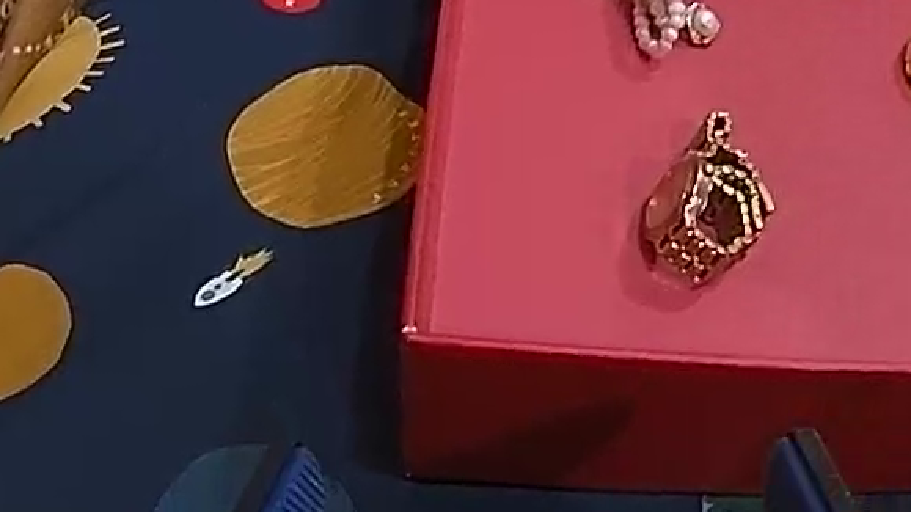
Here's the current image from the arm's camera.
[request] In a left-to-right mirrored copy of this picture, which half holds the dark red stone: left or right?
[A] left
[B] right
[reply] A
[request] With pixel x increasing to the right, is the image centre's x minus the dark red stone's x-coordinate negative or positive?
[A] negative
[B] positive
[reply] A
